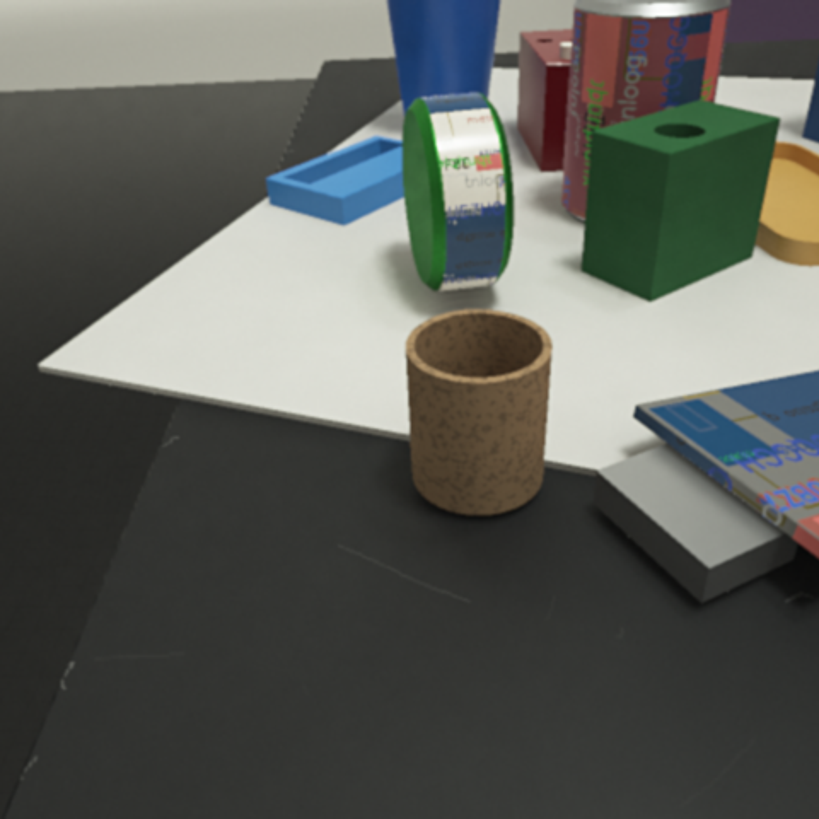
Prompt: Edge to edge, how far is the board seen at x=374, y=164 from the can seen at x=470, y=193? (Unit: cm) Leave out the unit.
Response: 5.4

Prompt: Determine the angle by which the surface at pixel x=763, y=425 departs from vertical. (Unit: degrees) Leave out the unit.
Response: 81

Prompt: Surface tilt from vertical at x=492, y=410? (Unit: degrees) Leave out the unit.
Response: 0

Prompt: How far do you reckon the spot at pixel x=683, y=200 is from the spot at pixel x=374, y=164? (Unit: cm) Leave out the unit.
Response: 20.8

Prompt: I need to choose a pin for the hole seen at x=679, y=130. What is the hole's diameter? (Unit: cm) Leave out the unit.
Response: 2.2

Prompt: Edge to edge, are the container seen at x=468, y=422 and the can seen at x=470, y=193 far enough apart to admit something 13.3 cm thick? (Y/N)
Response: N

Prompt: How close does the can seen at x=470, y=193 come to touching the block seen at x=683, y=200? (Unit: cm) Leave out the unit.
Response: 4.4

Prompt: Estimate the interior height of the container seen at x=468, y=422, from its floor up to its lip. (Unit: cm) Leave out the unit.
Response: 4.8

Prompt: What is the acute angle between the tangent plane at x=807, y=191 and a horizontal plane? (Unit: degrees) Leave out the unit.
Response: 0

